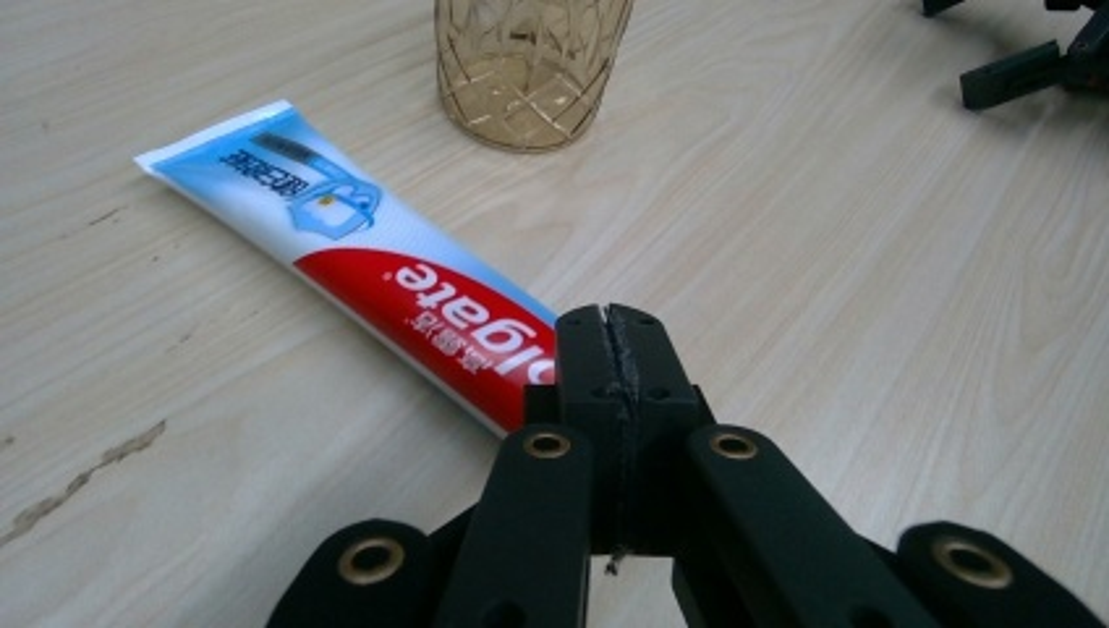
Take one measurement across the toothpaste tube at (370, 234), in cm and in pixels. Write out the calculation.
True size ~ 3.9 cm
Edge pixels: (325, 295), (396, 200)
Apparent size = sqrt((396 - 325)**2 + (295 - 200)**2) = 119 px
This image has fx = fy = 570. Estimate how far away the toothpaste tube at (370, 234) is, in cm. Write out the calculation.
Distance = focal length * true size / apparent size = 570 * 3.9 / 119 = 18.7 cm
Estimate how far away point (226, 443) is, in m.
0.161
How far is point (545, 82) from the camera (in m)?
0.215
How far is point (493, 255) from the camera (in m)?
0.211
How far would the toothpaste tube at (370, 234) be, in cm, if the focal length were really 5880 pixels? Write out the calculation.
Distance = focal length * true size / apparent size = 5880 * 3.9 / 119 = 192.7 cm
